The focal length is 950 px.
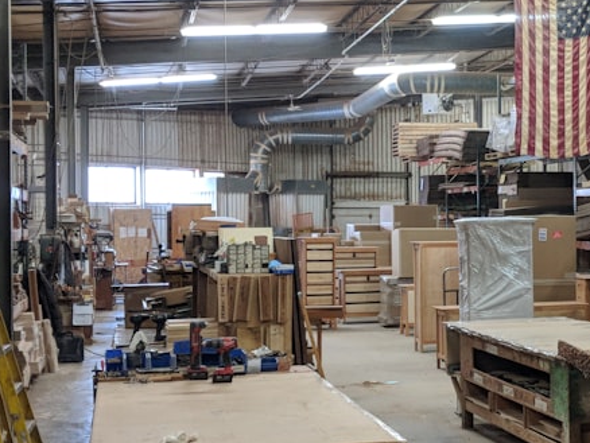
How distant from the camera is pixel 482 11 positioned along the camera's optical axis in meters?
16.2

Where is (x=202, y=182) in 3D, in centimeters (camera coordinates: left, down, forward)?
(243, -106, 2634)

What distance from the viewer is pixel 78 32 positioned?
55.2 feet

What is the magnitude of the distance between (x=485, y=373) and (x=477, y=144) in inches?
332

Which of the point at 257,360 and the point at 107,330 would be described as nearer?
the point at 257,360

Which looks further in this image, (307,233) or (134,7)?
(307,233)

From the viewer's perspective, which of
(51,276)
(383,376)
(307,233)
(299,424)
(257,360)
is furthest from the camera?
(307,233)

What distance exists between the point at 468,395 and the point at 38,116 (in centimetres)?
644

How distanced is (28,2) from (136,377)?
914 cm

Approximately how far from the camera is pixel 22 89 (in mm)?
17934

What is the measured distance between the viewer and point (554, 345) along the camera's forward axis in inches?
269

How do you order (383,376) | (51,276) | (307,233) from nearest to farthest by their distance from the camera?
(383,376) < (51,276) < (307,233)

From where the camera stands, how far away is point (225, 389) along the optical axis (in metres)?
5.25

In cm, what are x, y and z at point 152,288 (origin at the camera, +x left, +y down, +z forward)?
(192, 93, 1356)

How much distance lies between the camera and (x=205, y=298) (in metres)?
9.67

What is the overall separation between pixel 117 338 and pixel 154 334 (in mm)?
3141

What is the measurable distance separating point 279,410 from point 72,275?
10.7 m

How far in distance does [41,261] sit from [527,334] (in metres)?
7.77

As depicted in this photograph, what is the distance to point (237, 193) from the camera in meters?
25.8

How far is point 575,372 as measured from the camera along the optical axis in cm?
616

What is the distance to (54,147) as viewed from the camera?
46.5ft

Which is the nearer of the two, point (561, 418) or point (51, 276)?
point (561, 418)

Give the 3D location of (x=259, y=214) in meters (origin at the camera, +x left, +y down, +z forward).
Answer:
(0.90, -0.18, 25.75)
